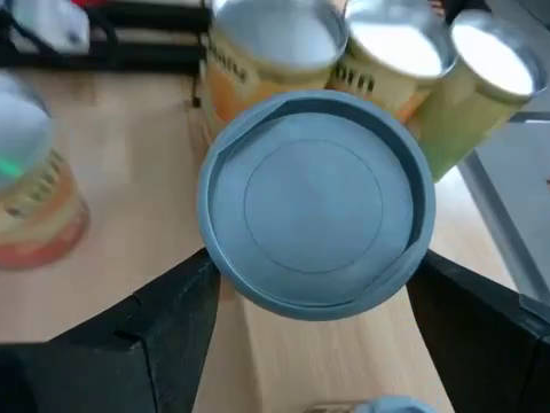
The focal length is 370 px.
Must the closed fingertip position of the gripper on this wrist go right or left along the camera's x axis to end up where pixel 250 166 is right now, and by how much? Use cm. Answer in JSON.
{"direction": "left", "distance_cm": 2.1}

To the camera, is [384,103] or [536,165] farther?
[536,165]

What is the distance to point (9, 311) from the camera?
0.220 metres

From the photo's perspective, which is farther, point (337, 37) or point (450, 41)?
point (450, 41)

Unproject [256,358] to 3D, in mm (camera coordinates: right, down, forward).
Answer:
(-10, 82, 201)

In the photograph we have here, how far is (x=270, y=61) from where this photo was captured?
167mm

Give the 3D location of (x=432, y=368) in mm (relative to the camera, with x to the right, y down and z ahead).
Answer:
(94, 97, 219)

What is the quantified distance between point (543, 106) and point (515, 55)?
218.0 cm

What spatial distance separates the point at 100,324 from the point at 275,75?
137mm

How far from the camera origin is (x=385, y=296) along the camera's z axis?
96 millimetres

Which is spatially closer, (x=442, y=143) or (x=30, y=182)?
(x=30, y=182)

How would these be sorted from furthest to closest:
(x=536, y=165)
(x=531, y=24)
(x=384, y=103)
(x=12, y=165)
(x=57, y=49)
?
(x=531, y=24) > (x=536, y=165) > (x=57, y=49) > (x=384, y=103) > (x=12, y=165)

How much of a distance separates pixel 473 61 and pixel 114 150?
0.249 metres

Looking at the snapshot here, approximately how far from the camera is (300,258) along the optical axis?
10.1 centimetres

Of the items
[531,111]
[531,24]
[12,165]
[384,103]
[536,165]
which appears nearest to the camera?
[12,165]

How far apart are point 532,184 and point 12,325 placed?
1.904m

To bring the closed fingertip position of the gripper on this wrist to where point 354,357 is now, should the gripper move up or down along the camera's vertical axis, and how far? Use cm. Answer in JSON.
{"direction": "down", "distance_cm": 6.8}

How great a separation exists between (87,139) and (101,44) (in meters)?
0.083

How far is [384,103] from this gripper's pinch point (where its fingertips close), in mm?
129

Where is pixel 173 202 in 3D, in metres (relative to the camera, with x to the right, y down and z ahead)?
(-0.074, -0.003, 0.276)

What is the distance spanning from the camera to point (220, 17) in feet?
0.552

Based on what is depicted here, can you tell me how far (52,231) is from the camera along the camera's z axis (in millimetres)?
208

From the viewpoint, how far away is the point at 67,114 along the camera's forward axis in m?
0.288

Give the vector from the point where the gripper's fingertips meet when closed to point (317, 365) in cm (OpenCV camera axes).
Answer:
(1.0, 7.0, 9.7)

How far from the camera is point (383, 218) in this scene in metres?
0.102

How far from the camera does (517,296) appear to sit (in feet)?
0.239
